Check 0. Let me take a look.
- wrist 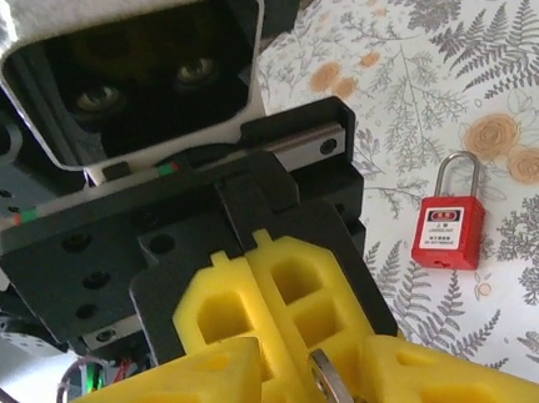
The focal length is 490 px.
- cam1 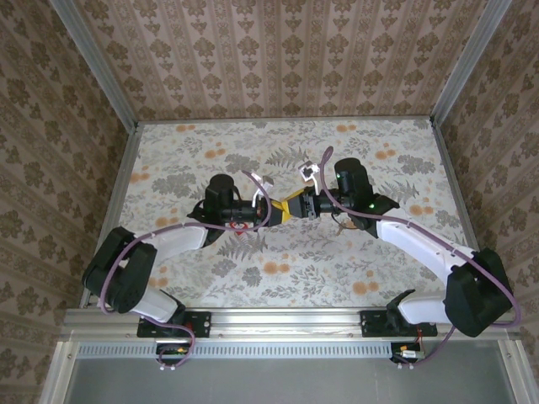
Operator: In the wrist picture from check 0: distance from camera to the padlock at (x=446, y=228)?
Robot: ~31.2 cm.
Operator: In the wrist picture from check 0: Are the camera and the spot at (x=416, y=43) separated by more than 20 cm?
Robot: Yes.
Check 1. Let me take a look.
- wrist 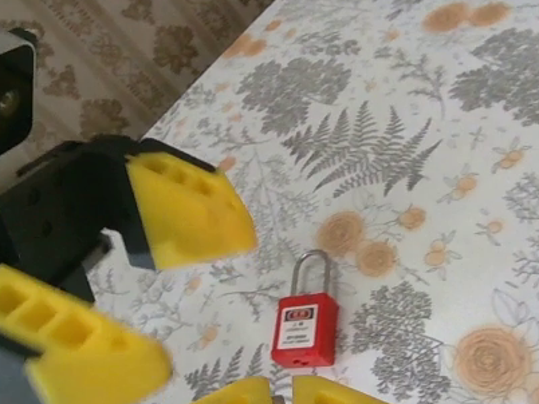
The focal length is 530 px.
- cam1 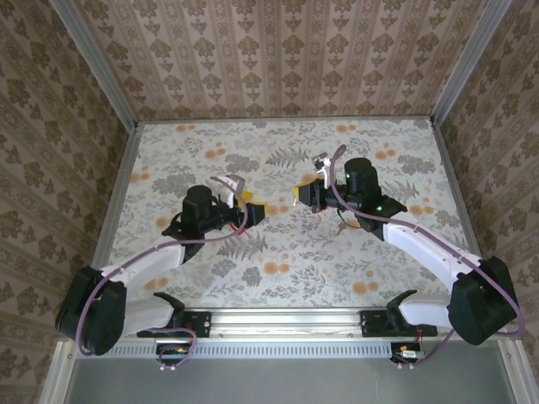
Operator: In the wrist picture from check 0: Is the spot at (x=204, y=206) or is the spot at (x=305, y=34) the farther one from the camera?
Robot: The spot at (x=305, y=34).
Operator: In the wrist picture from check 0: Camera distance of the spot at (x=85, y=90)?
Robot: ~8.1 cm.
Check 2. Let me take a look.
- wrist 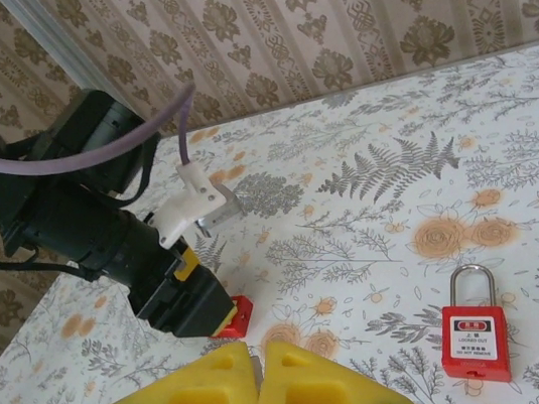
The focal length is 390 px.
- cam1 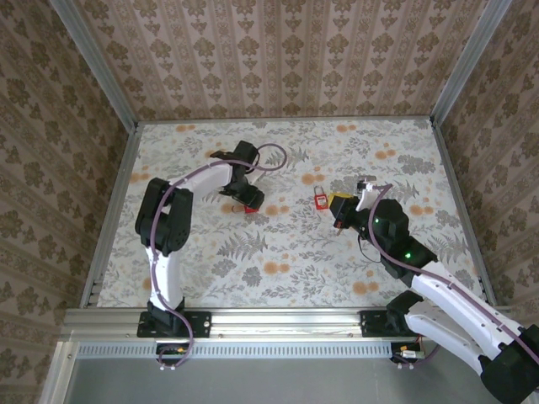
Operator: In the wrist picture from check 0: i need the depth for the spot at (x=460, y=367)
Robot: ~7.5 cm.
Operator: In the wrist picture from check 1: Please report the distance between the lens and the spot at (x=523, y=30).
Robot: ~42.3 cm.
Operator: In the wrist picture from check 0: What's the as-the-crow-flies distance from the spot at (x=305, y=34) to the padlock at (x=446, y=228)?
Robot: ~36.0 cm.
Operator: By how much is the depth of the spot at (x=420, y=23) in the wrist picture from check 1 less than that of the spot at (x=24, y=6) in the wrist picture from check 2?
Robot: 21.9 cm.
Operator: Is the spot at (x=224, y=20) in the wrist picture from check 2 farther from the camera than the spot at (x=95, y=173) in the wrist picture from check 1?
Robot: Yes.
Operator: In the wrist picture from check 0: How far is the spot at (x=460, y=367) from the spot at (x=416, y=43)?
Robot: ~42.6 cm.
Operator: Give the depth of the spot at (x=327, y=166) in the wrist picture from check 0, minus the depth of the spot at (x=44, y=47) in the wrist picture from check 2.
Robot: -60.9 cm.
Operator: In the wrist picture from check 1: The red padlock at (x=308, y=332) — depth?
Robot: ~34.3 cm.
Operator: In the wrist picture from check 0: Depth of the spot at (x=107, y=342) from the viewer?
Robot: ~15.3 cm.
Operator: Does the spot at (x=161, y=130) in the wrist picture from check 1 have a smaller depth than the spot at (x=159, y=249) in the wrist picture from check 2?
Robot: No.
